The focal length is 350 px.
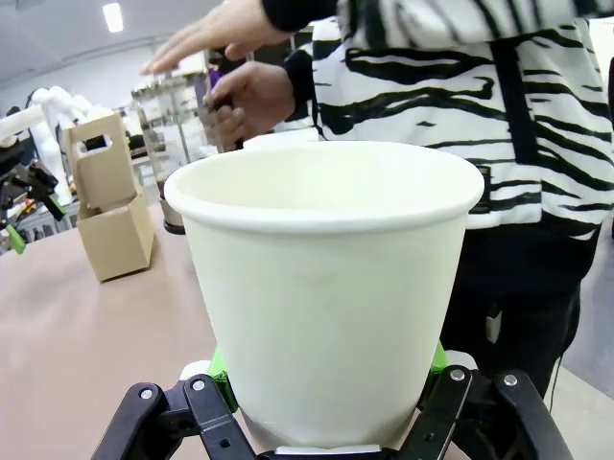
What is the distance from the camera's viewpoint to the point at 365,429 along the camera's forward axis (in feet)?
0.295

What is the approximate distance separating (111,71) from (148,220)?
6.079 metres

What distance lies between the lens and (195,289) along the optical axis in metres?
0.395

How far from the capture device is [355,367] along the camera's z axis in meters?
0.078

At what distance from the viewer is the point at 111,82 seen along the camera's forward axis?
4982 mm

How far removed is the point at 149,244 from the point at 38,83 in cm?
646.2

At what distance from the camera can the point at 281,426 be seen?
92mm

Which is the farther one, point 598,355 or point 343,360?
point 598,355

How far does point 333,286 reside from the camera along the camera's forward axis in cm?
6.7

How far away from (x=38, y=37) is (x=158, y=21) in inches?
70.58

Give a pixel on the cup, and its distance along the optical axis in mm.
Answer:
(331, 278), 66 mm

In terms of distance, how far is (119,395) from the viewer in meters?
0.240

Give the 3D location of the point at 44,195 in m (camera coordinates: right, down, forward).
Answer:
(-0.384, -0.061, 0.407)

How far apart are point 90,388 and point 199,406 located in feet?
0.782

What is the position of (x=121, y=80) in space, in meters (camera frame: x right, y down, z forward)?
(-3.220, -2.741, 5.036)

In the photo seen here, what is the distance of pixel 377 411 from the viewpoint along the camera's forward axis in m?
0.088

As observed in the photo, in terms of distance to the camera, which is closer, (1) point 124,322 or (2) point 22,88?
(1) point 124,322

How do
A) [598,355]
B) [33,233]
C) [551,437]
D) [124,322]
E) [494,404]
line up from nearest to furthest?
[551,437] < [494,404] < [124,322] < [598,355] < [33,233]
